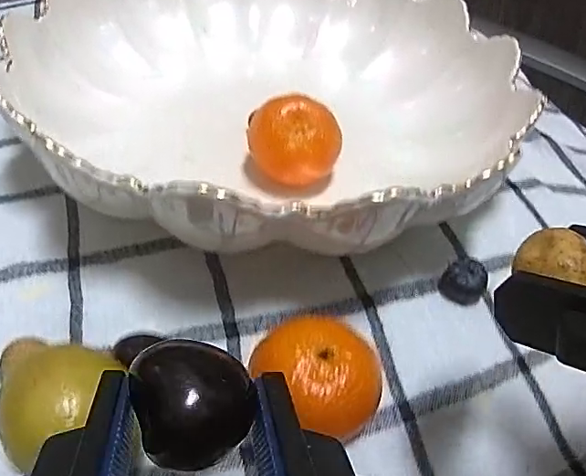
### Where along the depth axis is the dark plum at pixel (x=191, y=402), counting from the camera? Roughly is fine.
Roughly 11 centimeters

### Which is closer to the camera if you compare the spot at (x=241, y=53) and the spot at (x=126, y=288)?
The spot at (x=126, y=288)

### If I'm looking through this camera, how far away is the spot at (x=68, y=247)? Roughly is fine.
Roughly 24 centimeters

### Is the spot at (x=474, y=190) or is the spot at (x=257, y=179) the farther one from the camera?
The spot at (x=257, y=179)

